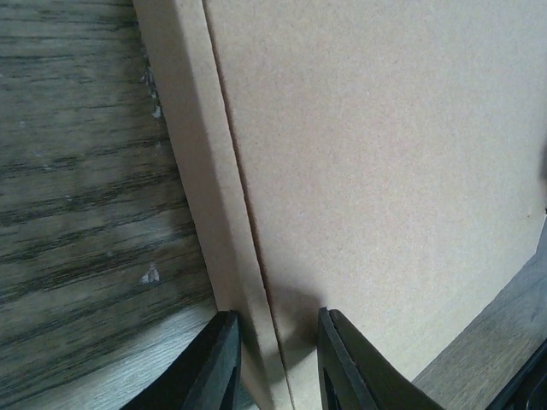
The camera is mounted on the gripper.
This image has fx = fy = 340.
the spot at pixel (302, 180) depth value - 4in
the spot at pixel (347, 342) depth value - 3in
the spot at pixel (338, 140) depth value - 4in
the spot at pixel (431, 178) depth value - 5in
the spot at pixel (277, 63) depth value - 3in
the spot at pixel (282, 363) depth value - 4in
